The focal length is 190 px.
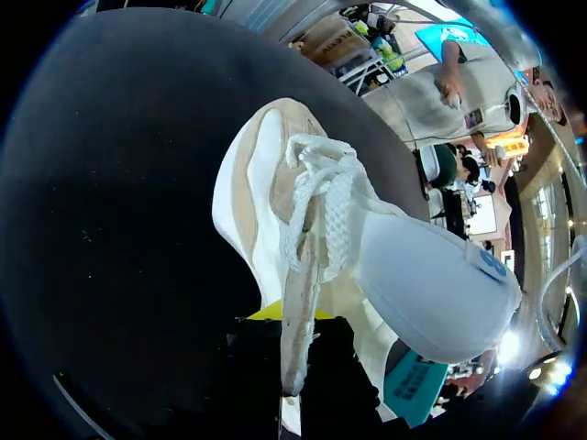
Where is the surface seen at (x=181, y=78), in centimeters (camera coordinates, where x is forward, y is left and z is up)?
(12.8, 11.0, 14.6)

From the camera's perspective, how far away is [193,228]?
13.2 centimetres

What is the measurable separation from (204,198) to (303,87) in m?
0.229

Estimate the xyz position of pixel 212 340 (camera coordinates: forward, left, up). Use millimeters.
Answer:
(124, 62, -91)

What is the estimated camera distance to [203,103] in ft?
0.473

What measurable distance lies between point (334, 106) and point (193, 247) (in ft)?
0.999

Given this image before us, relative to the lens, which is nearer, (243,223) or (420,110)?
(243,223)

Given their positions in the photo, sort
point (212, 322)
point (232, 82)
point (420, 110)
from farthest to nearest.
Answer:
1. point (420, 110)
2. point (232, 82)
3. point (212, 322)

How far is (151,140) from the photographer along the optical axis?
0.114 m

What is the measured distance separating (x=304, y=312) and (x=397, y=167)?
48.8cm

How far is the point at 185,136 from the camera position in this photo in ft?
0.436

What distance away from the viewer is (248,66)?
7.16 inches

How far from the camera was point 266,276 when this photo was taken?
12.0 cm

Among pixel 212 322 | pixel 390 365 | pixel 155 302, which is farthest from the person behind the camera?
pixel 390 365

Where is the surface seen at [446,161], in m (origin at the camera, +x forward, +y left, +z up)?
(1.119, -1.228, 0.499)

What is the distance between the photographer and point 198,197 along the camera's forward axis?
5.37 inches

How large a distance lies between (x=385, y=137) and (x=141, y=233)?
51.8 cm

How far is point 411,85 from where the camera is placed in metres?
0.520

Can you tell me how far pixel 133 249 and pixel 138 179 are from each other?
0.051m

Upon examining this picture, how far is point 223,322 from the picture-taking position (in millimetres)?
133

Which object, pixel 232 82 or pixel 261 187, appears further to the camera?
pixel 232 82

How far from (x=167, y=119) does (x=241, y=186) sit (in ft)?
0.319

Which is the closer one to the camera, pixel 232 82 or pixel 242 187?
pixel 242 187
